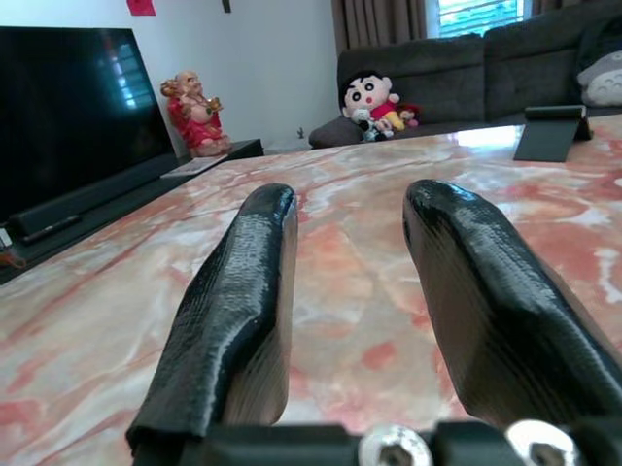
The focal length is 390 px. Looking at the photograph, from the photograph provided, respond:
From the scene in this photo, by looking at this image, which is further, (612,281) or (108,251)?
(108,251)

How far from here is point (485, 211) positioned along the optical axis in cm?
7.0

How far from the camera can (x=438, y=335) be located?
0.275 ft

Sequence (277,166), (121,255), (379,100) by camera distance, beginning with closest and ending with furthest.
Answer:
(121,255) < (277,166) < (379,100)

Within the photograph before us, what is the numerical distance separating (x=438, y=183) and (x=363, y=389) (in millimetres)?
147

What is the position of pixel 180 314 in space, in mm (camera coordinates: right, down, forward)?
(-20, 13, 61)

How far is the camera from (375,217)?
1.266 ft

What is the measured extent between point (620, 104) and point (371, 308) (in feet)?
4.021

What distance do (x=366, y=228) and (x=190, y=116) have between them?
1.180 metres

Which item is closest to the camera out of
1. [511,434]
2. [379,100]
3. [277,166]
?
[511,434]

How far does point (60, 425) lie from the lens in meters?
0.218

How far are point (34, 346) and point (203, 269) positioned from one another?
12.48 inches

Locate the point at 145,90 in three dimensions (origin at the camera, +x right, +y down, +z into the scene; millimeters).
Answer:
(-544, -460, 1291)

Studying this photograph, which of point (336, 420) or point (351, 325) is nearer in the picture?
point (336, 420)

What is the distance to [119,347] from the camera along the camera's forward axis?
27.3 cm

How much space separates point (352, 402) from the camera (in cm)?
19.5

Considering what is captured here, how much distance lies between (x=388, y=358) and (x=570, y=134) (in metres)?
0.383

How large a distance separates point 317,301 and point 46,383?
0.604 feet

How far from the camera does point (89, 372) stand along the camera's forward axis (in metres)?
0.255

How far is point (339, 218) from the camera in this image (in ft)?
1.329

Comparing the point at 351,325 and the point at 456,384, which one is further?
the point at 351,325

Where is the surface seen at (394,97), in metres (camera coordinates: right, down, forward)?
(0.308, -0.489, 1.444)

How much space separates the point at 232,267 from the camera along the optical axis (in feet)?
0.201
